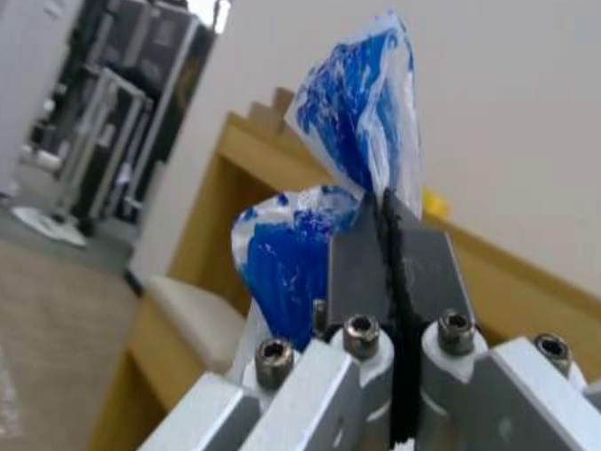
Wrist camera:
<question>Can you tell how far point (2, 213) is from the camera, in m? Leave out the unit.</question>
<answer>2.44</answer>
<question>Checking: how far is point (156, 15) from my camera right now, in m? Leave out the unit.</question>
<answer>3.42</answer>
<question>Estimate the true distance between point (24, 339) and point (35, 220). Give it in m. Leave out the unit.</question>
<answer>1.19</answer>
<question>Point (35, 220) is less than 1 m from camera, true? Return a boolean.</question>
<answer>False</answer>
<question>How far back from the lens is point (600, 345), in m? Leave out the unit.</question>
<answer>0.61</answer>
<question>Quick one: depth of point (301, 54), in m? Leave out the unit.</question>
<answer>1.85</answer>
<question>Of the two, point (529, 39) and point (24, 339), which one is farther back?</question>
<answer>point (24, 339)</answer>
